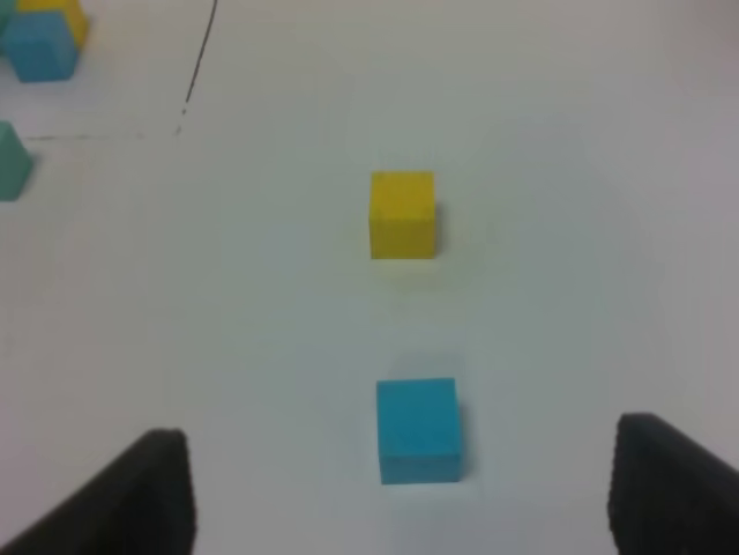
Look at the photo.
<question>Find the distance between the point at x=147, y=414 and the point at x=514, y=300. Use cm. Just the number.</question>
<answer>22.4</answer>
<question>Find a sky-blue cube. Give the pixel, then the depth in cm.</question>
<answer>x=417, y=429, 34.1 centimetres</answer>
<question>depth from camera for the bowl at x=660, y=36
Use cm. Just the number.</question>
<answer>can't see any bowl</answer>
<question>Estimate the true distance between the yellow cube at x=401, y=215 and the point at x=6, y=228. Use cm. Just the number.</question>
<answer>27.0</answer>
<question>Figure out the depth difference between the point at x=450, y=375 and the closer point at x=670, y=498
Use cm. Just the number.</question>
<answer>30.2</answer>
